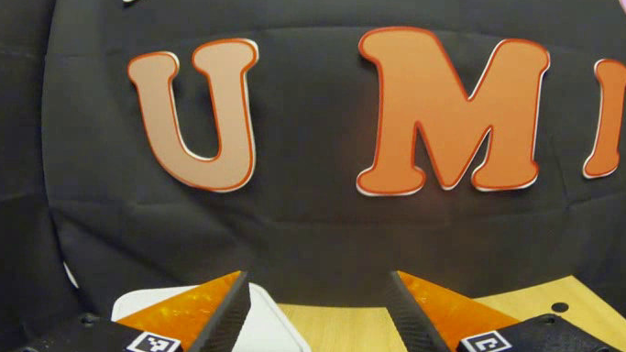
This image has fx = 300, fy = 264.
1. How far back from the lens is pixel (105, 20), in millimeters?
About 491 mm
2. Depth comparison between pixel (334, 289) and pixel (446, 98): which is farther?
Pixel (334, 289)
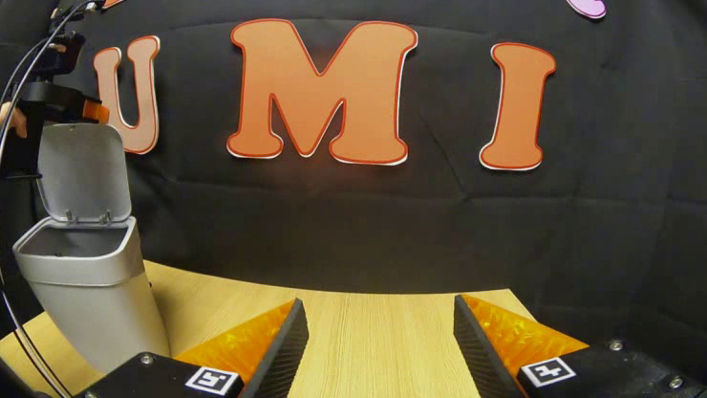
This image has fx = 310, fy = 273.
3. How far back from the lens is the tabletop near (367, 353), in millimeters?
About 508 mm
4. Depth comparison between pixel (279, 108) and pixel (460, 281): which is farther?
Pixel (460, 281)
